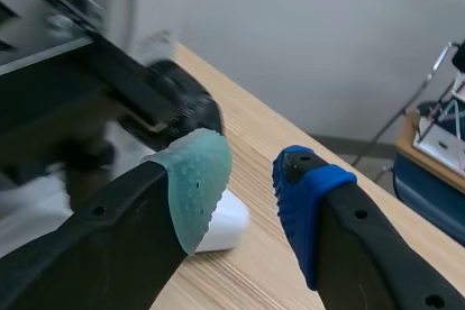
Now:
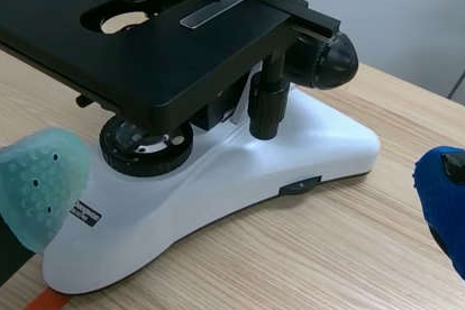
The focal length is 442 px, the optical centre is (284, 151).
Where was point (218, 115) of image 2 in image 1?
[37, 167]
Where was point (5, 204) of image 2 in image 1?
on the gripper
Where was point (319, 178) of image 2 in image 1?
hidden
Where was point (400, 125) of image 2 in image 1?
hidden
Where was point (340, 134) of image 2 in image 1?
hidden
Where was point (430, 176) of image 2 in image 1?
on the gripper
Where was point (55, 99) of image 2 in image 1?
out of view
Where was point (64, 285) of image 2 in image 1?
out of view
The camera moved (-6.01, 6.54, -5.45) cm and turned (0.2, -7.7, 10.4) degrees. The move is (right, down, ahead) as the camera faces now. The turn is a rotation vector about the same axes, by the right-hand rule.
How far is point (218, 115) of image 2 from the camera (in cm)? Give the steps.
Same point in image 1: (37, 167)
Lens distortion: small
With the camera's turn undone = (37, 167) rotated by (-0.2, 7.7, -10.4) degrees = (116, 204)
Shift in x = 116 - 218 = -102 px
Pixels from centre = 116 - 284 = -168 px
Depth = (focal length · move right - pixels from centre · move ahead) / shift = (442 · (-6.01) - (-168) · (-5.45)) / (-102) = (-2656.42 - 915.6) / (-102) = -3572.02 / (-102) = 35.0 cm
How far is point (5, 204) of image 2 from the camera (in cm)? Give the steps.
Same point in image 1: it moves with the camera, so can't triangulate
Estimated depth ≈ 9.1 cm
